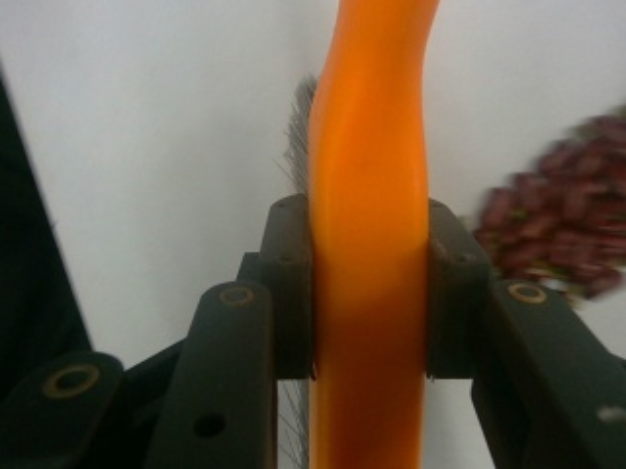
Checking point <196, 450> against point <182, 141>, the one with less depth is point <196, 450>.
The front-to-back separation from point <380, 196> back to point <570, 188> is 0.082 meters.
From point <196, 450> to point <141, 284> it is 0.154 meters.
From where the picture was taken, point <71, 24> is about 0.182 meters away.
